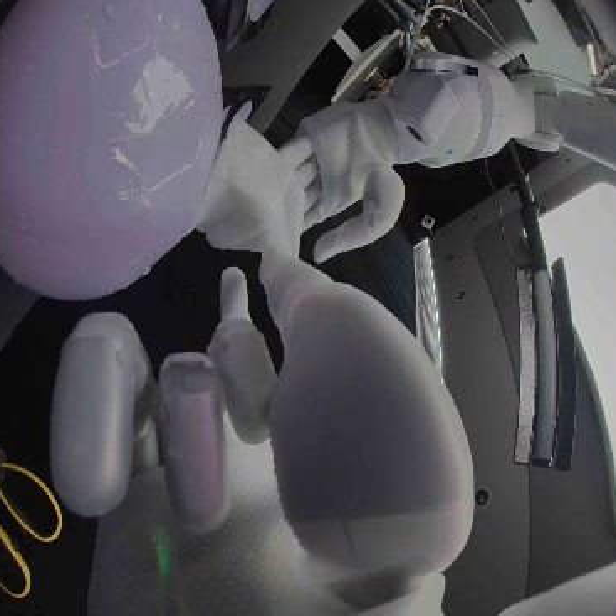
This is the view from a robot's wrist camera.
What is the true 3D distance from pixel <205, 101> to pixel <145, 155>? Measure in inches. 1.5 inches
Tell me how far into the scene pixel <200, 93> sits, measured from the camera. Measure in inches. 3.1 inches
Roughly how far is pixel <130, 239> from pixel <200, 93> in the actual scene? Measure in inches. 2.6 inches
